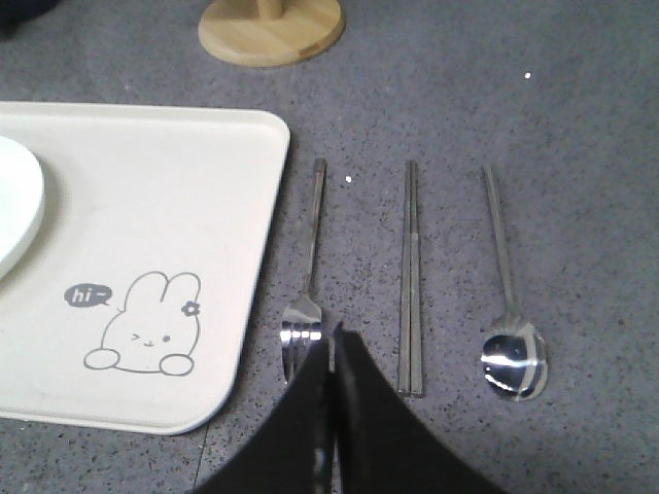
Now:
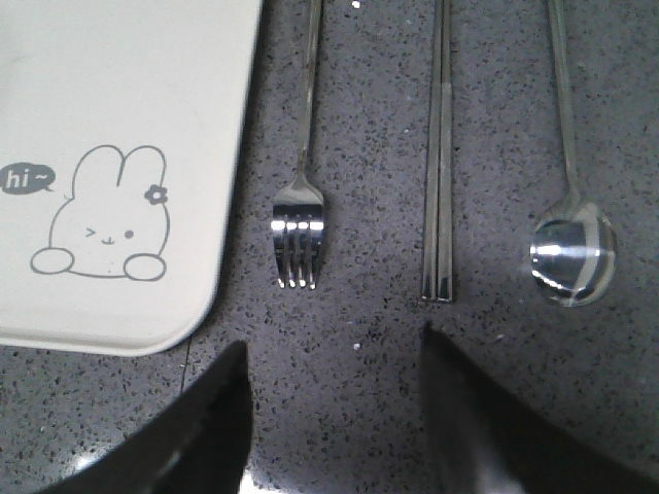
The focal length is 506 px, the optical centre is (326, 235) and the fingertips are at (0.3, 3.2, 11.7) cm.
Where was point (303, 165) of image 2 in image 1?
[306, 288]
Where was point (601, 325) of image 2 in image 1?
[542, 417]
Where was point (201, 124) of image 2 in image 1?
[230, 257]
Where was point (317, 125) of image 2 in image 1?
[318, 260]
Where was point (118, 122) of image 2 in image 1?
[167, 255]
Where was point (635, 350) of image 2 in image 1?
[570, 437]
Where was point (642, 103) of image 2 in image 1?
[559, 251]
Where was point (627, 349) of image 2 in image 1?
[563, 436]
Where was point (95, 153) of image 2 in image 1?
[145, 277]
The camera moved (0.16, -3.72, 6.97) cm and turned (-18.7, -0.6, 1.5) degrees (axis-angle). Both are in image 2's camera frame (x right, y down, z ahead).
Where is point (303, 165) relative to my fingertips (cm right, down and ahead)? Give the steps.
Match in image 1: (306, 288)
Lens distortion: small
Corrected for the turn = (306, 288) rotated by (18.7, 0.6, -1.5) degrees = (310, 121)
Disparity in y = 121 − 165 = -44 px
Pixels from centre = 121 − 235 = -114 px
Depth = (focal length × move down − pixels from centre × move ahead) / disparity = (506 × (-3.72) − (-114) × 6.97) / (-44) = (-1882.32 − (-794.58)) / (-44) = -1087.74 / (-44) = 24.7 cm
Right of the camera = (x − centre x) × depth / focal length = (303 − 326) × 24.7 / 506 = -1.1 cm
Down from the camera = (y − centre y) × depth / focal length = (165 − 235) × 24.7 / 506 = -3.4 cm
Offset = (right, down, depth) − fingertips = (-1.1, -3.4, 24.7) − (0.3, 3.2, 11.7) = (-1.4, -6.6, 13.0) cm
Between the fingers? no
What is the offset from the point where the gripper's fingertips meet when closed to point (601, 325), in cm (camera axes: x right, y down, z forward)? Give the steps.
Match in image 1: (542, 417)
Lens distortion: small
Corrected for the turn = (542, 417) rotated by (18.7, 0.6, -1.5) degrees = (538, 240)
Disparity in y = 240 − 325 = -85 px
Pixels from centre = 240 − 235 = 5 px
Depth = (focal length × move down − pixels from centre × move ahead) / disparity = (506 × (-3.72) − 5 × 6.97) / (-85) = (-1882.32 − 34.85) / (-85) = -1917.17 / (-85) = 22.6 cm
Right of the camera = (x − centre x) × depth / focal length = (601 − 326) × 22.6 / 506 = 12.3 cm
Down from the camera = (y − centre y) × depth / focal length = (325 − 235) × 22.6 / 506 = 4.0 cm
Offset = (right, down, depth) − fingertips = (12.3, 4.0, 22.6) − (0.3, 3.2, 11.7) = (12.0, 0.8, 10.9) cm
Between the fingers? no
